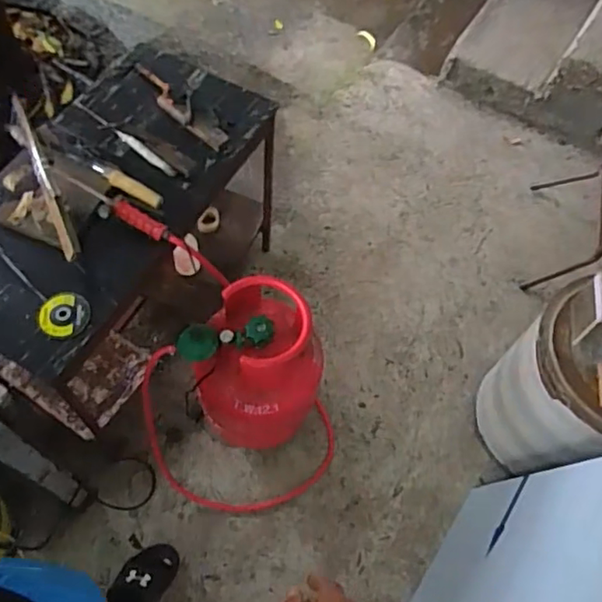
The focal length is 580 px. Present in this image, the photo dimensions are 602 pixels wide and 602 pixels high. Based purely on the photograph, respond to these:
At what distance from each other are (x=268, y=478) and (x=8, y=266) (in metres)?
0.84

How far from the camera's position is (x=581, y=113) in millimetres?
2146

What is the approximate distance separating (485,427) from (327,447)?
1.412 ft

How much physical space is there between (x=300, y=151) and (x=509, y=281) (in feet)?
2.76

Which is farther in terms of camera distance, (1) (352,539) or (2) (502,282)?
(2) (502,282)

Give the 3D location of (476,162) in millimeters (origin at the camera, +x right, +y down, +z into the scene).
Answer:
(619, -487, 2148)

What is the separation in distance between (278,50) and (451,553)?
2083mm

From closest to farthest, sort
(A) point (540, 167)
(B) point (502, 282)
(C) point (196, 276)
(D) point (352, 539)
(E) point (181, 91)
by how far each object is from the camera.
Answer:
(E) point (181, 91), (D) point (352, 539), (C) point (196, 276), (B) point (502, 282), (A) point (540, 167)

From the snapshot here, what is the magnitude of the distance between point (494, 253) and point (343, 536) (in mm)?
1055

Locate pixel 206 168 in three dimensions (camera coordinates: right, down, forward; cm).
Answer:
(-21.0, -29.3, 130.3)

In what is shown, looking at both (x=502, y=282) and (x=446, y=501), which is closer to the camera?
(x=446, y=501)

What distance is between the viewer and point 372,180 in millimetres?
2104

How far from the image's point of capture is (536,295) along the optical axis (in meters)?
1.89

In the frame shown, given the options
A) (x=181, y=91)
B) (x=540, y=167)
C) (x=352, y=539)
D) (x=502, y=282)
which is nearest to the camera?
(x=181, y=91)

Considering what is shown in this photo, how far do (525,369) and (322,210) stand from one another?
2.979 feet

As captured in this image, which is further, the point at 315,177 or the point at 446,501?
the point at 315,177

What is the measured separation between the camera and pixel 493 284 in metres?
1.93

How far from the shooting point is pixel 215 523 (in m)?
1.51

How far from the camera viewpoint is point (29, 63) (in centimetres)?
185.8

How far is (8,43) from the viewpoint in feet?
5.80

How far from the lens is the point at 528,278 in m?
1.95

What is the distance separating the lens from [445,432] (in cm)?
165.3

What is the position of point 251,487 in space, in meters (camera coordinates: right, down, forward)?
(-0.133, 0.500, 1.537)
